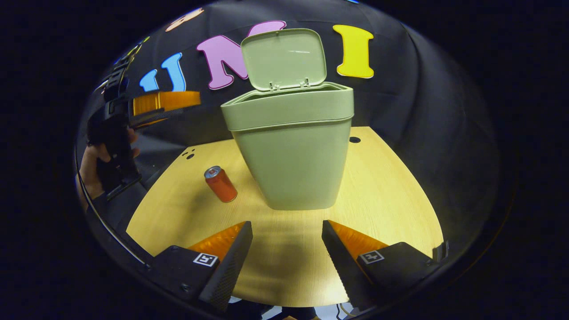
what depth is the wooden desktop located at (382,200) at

29.3cm

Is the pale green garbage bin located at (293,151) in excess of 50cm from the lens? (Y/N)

N

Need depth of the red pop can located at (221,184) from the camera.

35.2cm

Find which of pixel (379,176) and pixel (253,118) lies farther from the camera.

Pixel (379,176)

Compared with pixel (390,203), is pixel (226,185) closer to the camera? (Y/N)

N

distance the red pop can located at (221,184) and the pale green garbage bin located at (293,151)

24.4cm

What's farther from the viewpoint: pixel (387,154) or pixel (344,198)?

Pixel (387,154)

